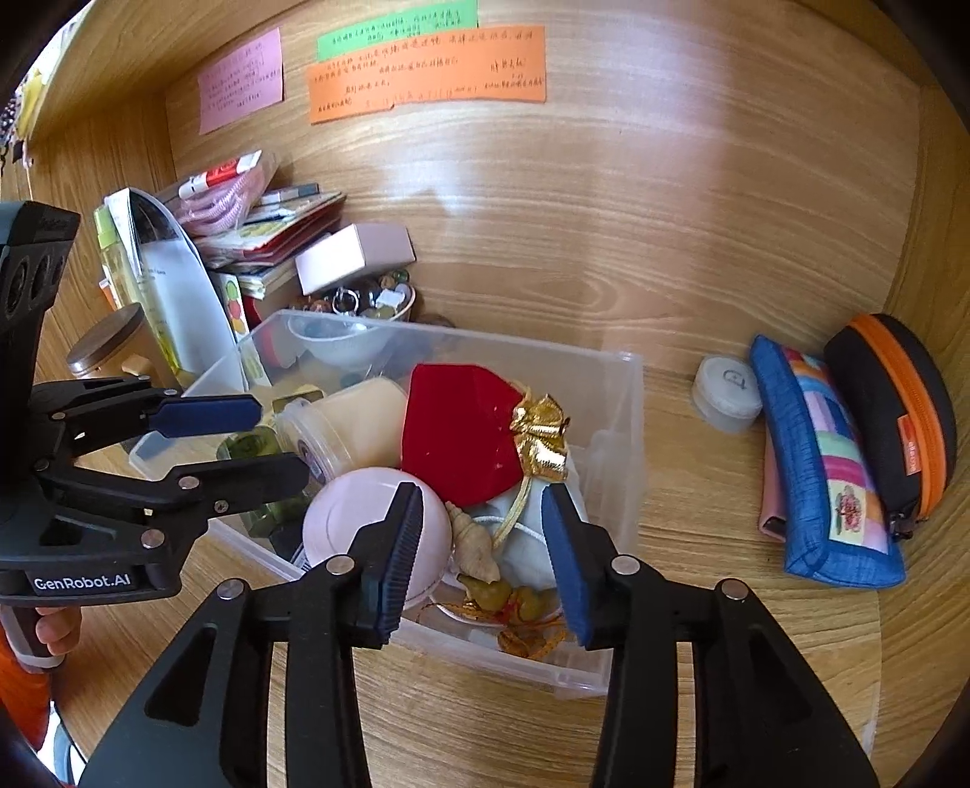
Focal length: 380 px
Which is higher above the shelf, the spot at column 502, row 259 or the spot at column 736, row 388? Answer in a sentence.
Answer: It's the spot at column 502, row 259.
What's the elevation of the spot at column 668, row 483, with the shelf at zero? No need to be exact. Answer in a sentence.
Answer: Its height is 0 millimeters.
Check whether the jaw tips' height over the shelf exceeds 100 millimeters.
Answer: no
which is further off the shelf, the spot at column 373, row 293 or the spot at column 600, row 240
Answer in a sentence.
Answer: The spot at column 600, row 240 is higher.
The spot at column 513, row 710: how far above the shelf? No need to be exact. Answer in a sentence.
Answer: Its height is 0 millimeters.
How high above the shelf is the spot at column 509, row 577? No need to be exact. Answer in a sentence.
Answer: Its height is 28 millimeters.
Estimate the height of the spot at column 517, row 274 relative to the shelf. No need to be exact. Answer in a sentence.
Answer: It's 68 millimeters up.
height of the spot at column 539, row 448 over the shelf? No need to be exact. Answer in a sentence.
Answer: Its height is 68 millimeters.
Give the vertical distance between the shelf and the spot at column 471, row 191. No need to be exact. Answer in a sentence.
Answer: Its height is 137 millimeters.
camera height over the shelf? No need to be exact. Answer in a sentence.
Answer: The camera is at 191 millimeters.
